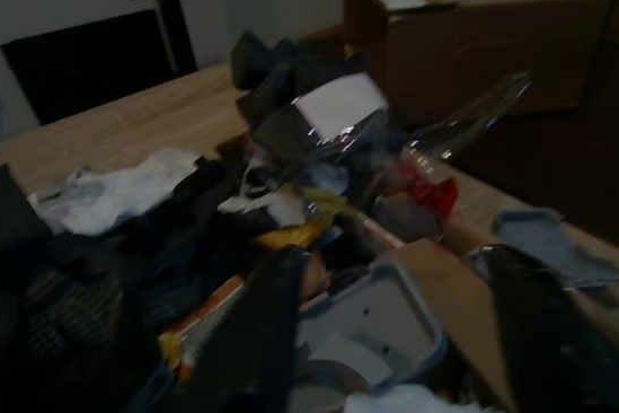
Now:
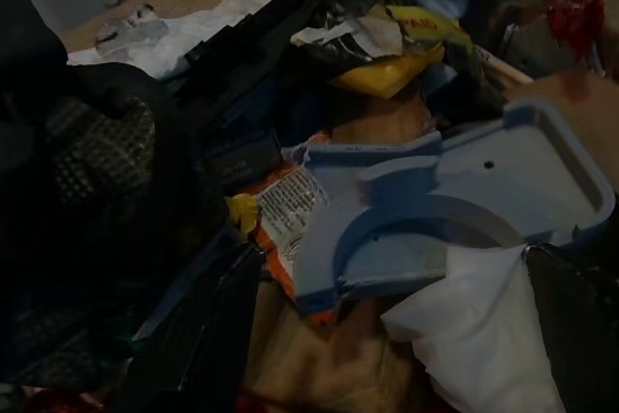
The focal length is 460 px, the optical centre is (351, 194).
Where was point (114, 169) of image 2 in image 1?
[85, 329]
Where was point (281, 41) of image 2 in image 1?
[208, 207]
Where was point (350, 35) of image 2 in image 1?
[265, 208]
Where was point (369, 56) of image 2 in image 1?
[280, 224]
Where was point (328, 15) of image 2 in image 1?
[248, 190]
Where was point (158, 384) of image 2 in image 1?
on the gripper
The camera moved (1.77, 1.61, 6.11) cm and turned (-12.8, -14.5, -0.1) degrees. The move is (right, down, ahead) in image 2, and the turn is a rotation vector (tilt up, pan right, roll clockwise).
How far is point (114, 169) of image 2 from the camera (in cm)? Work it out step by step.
In image 1: (85, 329)
Lens distortion: small
Corrected for the turn = (85, 329) rotated by (12.8, 14.5, 0.1) degrees = (230, 214)
Disparity in x = 230 − 114 = 116 px
Pixels from centre = 230 − 351 = -121 px
Depth = (focal length × move right − pixels from centre × move ahead) / disparity = (460 × 1.77 − (-121) × 6.11) / 116 = (814.2 − (-739.31)) / 116 = 1553.51 / 116 = 13.4 cm
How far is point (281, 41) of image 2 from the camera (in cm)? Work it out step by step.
In image 1: (208, 207)
Lens distortion: small
Corrected for the turn = (208, 207) rotated by (12.8, 14.5, 0.1) degrees = (328, 104)
Disparity in y = 104 − 41 = 63 px
Pixels from centre = 104 − 194 = -90 px
Depth = (focal length × move down − pixels from centre × move ahead) / disparity = (460 × 1.61 − (-90) × 6.11) / 63 = (740.6 − (-549.9)) / 63 = 1290.5 / 63 = 20.5 cm
